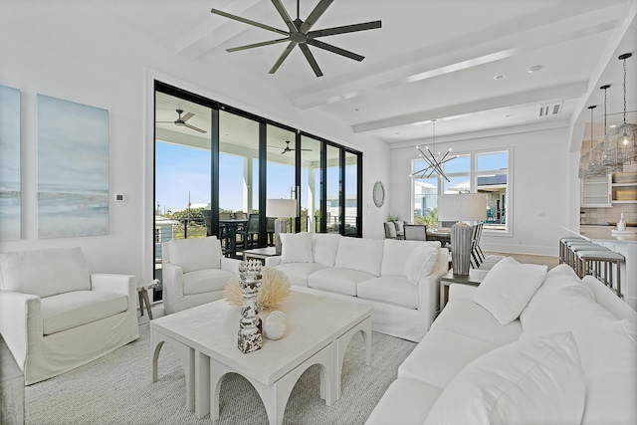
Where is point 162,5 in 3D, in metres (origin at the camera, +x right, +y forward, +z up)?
(-1.66, 3.14, 2.21)

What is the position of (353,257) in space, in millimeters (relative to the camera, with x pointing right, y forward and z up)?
(429, 3576, -544)

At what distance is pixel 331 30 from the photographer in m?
2.46

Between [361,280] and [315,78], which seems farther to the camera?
[315,78]

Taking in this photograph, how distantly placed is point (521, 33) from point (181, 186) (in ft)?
15.2

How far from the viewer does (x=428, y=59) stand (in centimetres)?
407

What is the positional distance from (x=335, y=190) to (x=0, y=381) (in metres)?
6.83

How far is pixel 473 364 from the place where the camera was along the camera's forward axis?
0.92 meters

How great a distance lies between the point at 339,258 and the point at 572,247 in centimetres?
355

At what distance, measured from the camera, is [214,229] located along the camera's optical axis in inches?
173

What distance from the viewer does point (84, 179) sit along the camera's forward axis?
2988 mm

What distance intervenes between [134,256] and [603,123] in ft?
30.1

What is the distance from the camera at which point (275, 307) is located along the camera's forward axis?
2.25 meters

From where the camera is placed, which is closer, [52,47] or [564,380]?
[564,380]

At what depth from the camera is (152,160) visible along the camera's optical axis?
3596 millimetres

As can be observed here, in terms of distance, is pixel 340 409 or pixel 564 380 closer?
pixel 564 380

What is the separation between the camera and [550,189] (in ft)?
23.5

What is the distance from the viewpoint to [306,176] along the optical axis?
640cm

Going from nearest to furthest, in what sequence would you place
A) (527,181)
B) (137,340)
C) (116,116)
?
(137,340)
(116,116)
(527,181)

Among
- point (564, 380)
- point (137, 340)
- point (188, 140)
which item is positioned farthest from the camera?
point (188, 140)

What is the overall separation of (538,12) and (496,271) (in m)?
3.01

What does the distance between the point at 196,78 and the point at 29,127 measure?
2.01 m

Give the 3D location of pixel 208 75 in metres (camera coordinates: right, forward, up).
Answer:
(-1.58, 4.23, 1.97)
